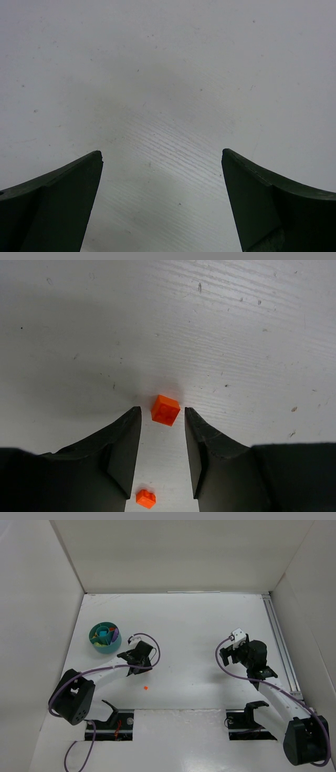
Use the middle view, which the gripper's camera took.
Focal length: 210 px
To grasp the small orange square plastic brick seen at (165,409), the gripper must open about 0.019 metres.
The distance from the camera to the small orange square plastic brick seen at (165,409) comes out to 0.143 metres.
